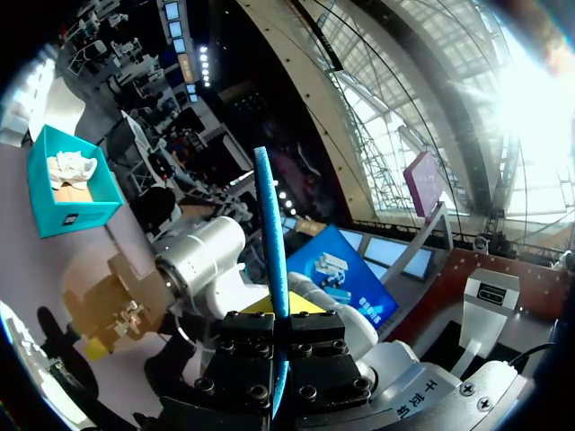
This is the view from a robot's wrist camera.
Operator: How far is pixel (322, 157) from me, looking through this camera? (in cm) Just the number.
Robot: 540.2
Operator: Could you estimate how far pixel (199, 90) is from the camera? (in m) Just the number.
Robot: 4.189
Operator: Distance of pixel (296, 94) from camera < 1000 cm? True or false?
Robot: True
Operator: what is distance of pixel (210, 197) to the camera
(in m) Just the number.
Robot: 3.965
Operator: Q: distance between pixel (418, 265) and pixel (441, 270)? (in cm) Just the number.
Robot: 43.2
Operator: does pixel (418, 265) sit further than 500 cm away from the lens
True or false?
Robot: False
